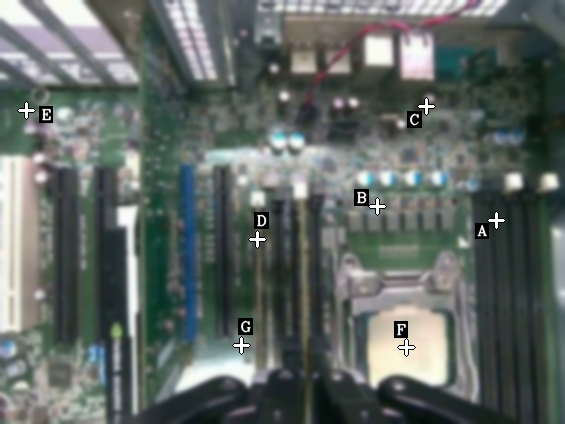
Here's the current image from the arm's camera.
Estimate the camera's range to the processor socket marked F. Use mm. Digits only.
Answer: 185
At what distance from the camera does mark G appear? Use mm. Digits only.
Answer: 186
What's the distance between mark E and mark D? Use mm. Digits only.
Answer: 140
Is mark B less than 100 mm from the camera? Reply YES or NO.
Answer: NO
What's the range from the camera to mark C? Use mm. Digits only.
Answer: 191
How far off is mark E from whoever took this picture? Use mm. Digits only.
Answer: 184
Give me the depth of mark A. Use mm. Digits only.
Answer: 194
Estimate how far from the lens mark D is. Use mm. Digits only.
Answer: 182
